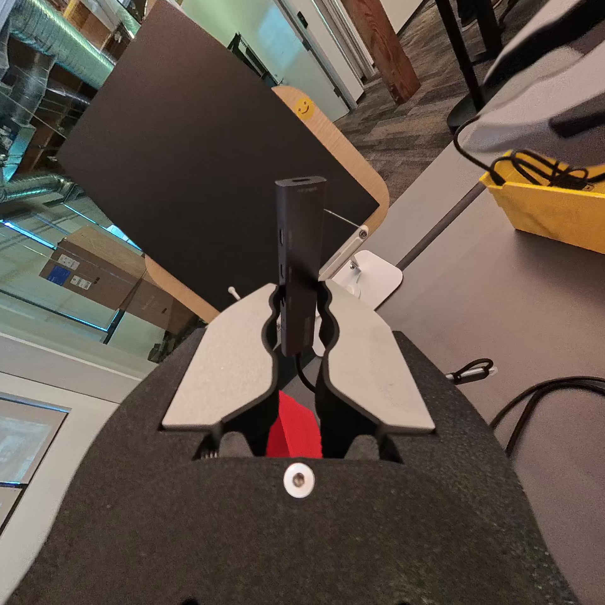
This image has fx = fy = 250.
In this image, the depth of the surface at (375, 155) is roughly 239.4 centimeters.
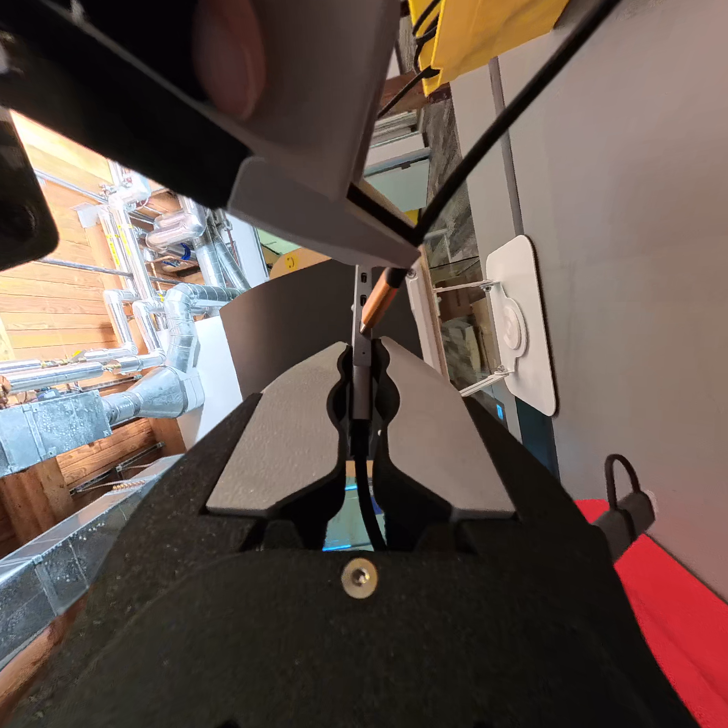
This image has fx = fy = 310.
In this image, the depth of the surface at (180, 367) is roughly 270.6 centimeters.
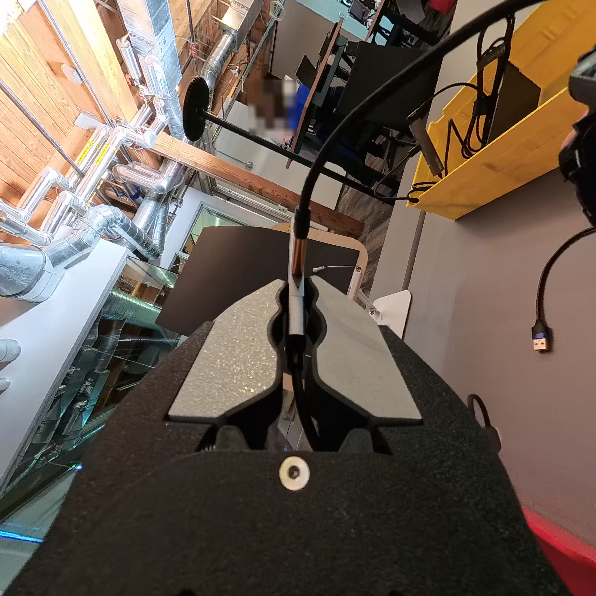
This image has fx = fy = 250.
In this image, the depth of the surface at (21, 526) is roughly 294.2 centimeters.
